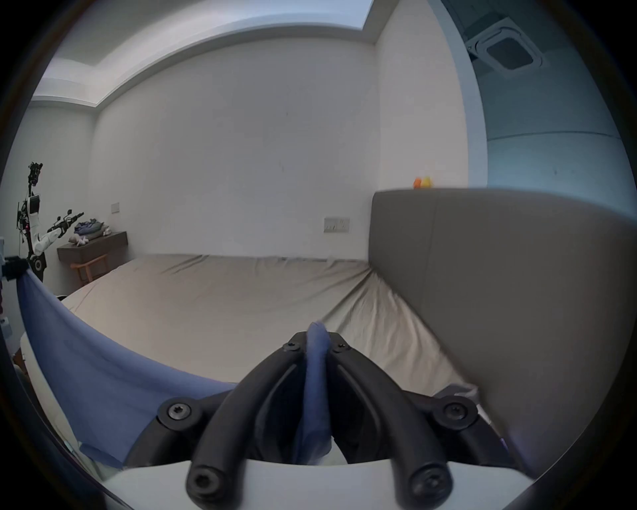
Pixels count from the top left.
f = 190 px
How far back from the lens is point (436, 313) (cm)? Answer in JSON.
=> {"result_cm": 53}
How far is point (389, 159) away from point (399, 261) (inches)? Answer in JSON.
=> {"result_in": 27}
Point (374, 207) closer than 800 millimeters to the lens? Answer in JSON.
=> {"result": false}
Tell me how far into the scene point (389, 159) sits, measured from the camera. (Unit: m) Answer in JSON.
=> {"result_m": 1.05}
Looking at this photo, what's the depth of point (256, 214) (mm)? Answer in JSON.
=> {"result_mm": 1258}
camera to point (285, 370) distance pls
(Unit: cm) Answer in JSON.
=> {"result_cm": 7}
